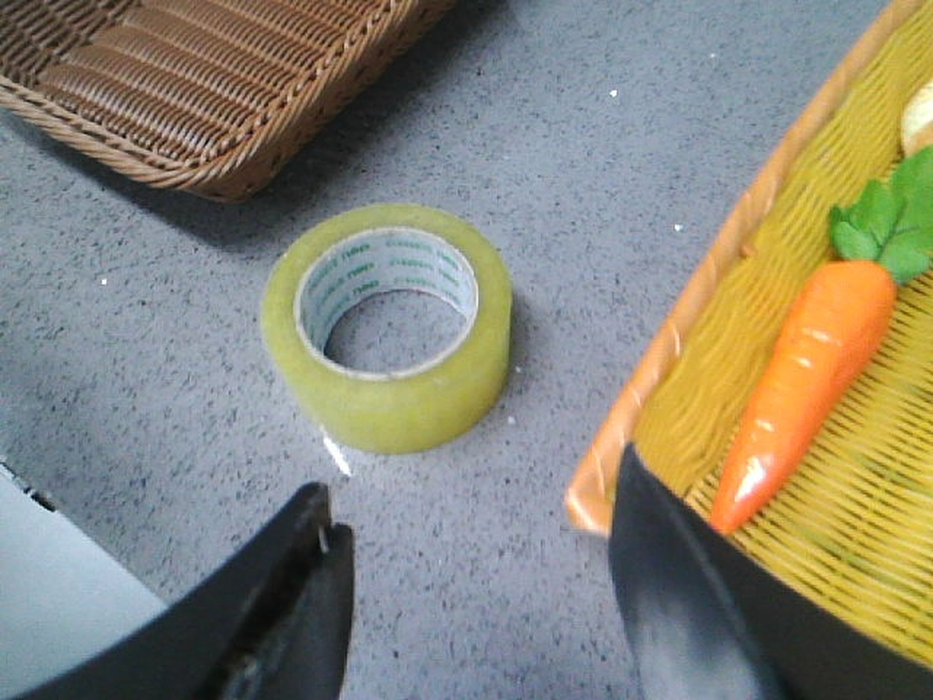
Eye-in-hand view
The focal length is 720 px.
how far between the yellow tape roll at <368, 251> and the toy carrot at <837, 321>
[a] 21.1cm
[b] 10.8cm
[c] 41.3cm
a
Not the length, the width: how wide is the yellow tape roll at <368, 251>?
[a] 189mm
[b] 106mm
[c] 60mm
b
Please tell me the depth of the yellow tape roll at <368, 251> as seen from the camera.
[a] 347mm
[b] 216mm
a
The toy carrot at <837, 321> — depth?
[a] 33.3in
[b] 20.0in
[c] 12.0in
c
